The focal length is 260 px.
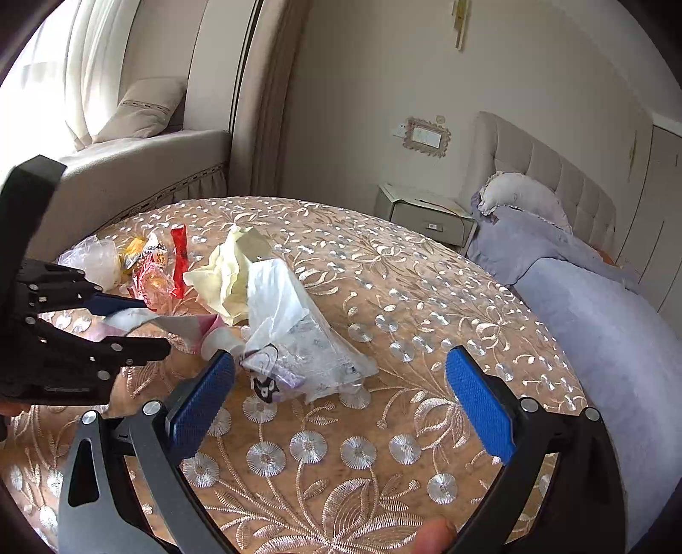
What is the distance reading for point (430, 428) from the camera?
0.170 metres

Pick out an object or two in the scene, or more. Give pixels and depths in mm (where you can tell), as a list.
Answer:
- cartoon sticker [264, 386]: 149 mm
- cushioned window seat [128, 170]
- bed [597, 298]
- tube [141, 317]: 146 mm
- clear plastic bag [299, 324]
- nightstand [426, 213]: 1184 mm

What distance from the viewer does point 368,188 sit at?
146.1cm

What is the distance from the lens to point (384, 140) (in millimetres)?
1308

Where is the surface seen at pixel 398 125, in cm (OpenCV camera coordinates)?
(32.3, -86.3, 126.1)

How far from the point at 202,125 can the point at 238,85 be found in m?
0.232

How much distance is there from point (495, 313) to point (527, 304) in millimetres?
707

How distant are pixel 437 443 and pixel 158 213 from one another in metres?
0.523

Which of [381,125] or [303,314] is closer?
[303,314]

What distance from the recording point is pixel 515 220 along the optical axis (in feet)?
3.364

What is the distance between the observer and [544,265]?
0.784 m

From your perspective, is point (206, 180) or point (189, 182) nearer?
point (189, 182)

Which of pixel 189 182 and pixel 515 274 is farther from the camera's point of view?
pixel 515 274

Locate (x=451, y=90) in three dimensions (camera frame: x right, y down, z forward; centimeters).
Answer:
(63.8, -109.1, 111.9)

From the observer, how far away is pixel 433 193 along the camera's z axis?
4.783 ft

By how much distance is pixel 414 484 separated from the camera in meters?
0.131

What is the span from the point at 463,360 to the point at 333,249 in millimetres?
304

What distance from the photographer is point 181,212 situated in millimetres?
402
